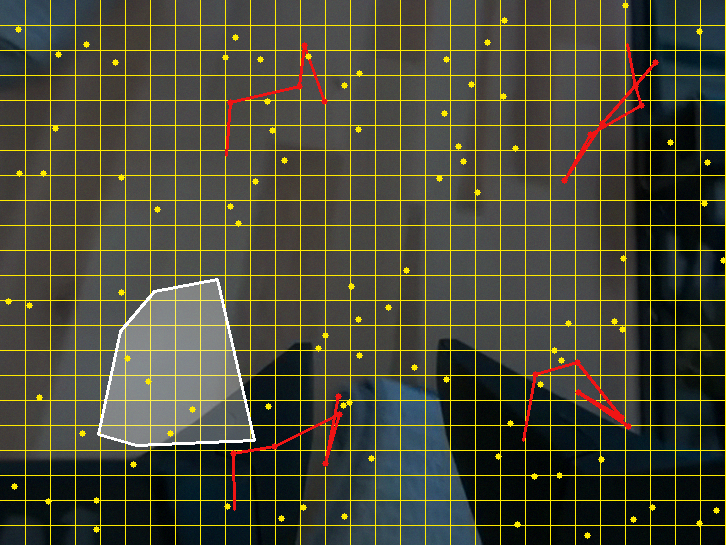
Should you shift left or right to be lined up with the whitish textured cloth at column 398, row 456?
Right
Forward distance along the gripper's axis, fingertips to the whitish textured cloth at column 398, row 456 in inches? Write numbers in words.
Two inches
